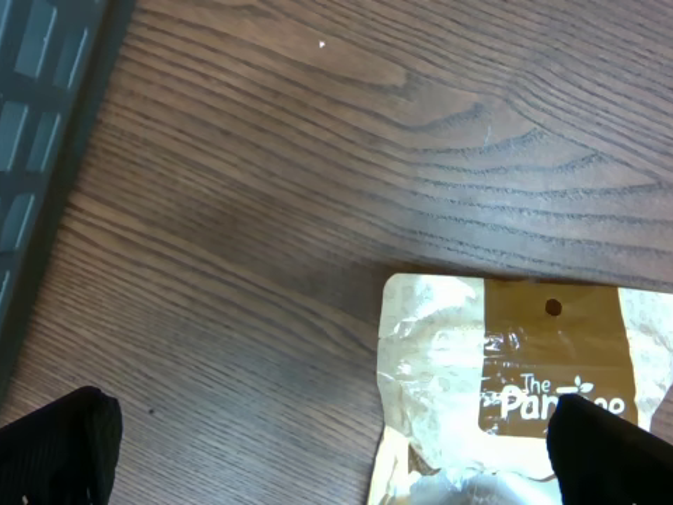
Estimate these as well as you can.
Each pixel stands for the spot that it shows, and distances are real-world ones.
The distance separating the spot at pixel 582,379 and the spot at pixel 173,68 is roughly 242 millimetres.
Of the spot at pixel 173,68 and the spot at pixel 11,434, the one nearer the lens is the spot at pixel 11,434.
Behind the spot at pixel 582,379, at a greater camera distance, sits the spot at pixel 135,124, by 38 millimetres.
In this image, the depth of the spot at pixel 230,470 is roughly 251 millimetres.
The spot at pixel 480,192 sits 227 millimetres from the camera.
